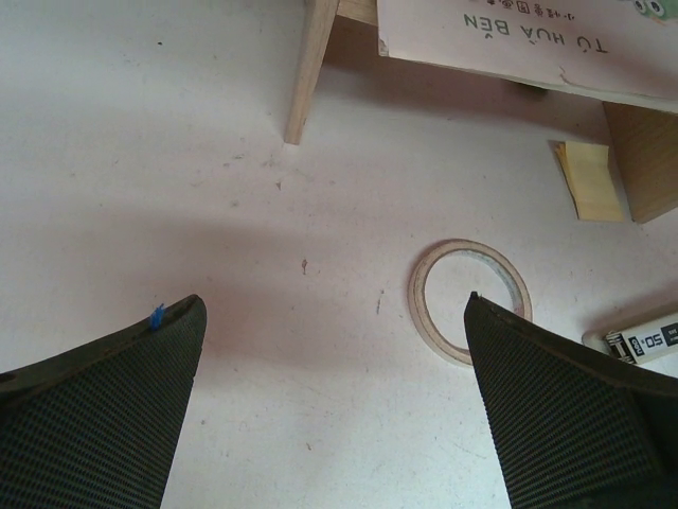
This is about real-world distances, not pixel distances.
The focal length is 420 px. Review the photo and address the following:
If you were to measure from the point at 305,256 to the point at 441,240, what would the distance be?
10.6cm

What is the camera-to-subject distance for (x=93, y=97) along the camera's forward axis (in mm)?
286

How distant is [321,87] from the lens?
34.2cm

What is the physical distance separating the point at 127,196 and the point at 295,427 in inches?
6.98

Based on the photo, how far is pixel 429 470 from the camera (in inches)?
9.78

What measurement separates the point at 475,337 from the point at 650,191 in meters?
0.334

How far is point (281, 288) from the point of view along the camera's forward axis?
0.268 m

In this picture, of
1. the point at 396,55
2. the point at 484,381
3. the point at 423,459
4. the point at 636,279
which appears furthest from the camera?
the point at 636,279

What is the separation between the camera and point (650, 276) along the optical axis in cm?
35.7

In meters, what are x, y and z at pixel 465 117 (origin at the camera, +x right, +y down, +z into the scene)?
(0.114, -0.123, 0.373)

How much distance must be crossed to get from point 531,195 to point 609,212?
80 millimetres

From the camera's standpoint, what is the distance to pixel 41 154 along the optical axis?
26.1 centimetres

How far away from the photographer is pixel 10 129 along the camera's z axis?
26.2 cm

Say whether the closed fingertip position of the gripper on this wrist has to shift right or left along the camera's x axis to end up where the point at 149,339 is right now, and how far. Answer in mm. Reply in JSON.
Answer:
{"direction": "left", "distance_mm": 46}

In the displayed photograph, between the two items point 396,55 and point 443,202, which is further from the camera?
point 443,202

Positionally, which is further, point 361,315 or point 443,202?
point 443,202

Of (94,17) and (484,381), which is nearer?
(484,381)

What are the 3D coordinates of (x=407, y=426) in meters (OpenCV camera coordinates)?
(0.042, 0.106, 0.255)

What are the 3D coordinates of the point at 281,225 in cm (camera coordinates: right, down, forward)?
(-4.0, -2.0, 28.5)

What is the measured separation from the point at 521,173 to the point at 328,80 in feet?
0.609

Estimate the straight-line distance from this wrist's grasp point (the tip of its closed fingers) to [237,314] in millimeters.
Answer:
123

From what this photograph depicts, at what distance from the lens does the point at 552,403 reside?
0.088 metres

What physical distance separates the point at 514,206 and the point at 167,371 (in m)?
0.311

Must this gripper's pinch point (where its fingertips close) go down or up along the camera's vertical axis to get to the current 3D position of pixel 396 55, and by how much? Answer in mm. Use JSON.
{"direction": "up", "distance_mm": 105}

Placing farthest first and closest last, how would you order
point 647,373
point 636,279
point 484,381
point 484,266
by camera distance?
point 636,279
point 484,266
point 484,381
point 647,373

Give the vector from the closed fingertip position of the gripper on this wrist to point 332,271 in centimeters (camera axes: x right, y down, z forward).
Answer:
(-0.3, -0.6, 13.2)

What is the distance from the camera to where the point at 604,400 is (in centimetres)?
7.1
